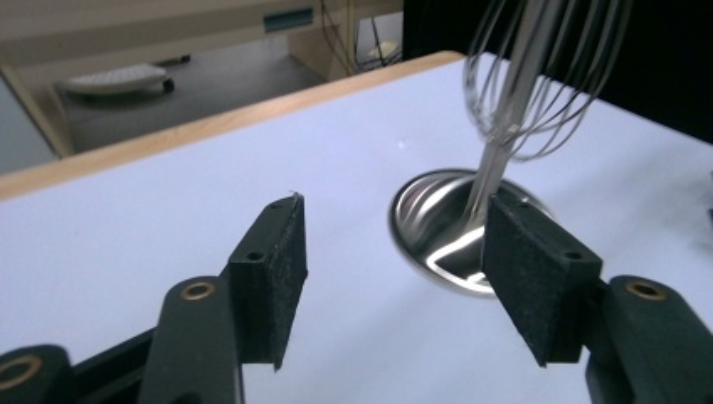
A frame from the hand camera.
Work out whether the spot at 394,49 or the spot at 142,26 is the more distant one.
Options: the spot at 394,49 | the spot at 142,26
the spot at 394,49
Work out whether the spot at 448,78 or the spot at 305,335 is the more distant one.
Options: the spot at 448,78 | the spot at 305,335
the spot at 448,78
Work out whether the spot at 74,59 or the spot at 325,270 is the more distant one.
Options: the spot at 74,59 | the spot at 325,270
the spot at 74,59
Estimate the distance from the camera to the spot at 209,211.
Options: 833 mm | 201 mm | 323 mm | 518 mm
323 mm
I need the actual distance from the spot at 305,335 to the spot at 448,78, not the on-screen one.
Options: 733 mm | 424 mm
424 mm
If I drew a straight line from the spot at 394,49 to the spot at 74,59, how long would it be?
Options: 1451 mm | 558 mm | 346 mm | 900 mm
1451 mm
